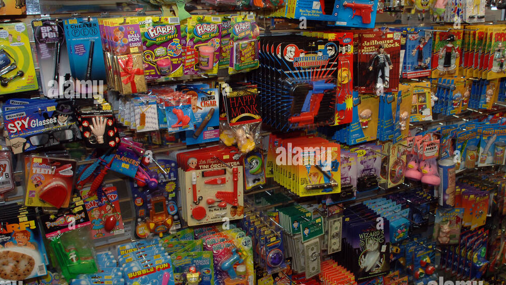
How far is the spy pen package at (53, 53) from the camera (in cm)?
214.5
